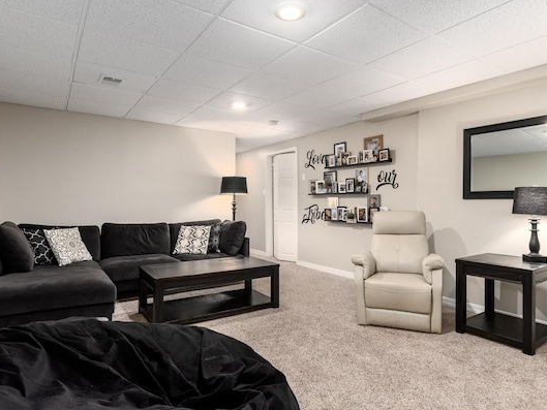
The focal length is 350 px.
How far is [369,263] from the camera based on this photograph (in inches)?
129

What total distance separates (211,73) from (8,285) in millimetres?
2400

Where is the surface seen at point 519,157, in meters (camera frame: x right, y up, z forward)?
(2.30, 0.45, 3.15)

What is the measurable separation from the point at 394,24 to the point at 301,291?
3.11 metres

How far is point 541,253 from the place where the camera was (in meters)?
3.00

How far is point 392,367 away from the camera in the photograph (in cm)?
234

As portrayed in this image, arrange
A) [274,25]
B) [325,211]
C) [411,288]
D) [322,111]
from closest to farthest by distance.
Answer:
[274,25], [411,288], [322,111], [325,211]

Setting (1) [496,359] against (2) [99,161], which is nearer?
(1) [496,359]

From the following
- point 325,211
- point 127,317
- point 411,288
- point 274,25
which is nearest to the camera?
point 274,25

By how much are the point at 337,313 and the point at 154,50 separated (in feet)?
9.36

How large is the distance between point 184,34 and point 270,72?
0.90 meters

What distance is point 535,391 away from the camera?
200cm

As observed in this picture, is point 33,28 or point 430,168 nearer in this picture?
point 33,28

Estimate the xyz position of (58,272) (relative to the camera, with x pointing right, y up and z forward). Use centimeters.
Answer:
(-196, -62, 330)

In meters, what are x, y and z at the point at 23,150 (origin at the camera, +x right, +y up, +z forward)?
(-3.00, 0.66, 4.39)

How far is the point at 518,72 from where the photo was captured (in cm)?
297

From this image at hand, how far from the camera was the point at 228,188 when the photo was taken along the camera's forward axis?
5.52 metres

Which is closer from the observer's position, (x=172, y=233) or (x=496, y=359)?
(x=496, y=359)

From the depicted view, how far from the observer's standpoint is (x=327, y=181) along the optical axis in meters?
5.41

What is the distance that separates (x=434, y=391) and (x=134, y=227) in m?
3.96

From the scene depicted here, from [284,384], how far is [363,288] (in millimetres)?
1986

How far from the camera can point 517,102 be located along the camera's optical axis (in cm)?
317

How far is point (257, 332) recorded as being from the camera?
3.02 metres
